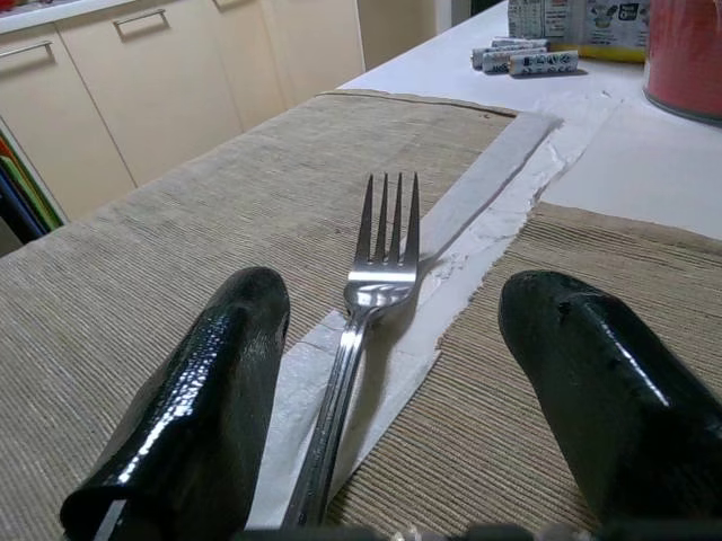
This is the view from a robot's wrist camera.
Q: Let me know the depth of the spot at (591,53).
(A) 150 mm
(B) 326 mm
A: B
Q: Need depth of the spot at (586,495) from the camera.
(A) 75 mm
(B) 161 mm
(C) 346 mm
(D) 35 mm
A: A
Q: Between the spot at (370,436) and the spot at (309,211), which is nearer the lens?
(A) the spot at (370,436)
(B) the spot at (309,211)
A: A
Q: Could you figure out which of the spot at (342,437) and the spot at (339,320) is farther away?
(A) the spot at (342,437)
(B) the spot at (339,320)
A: B
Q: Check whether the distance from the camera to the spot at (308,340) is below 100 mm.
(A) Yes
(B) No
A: B
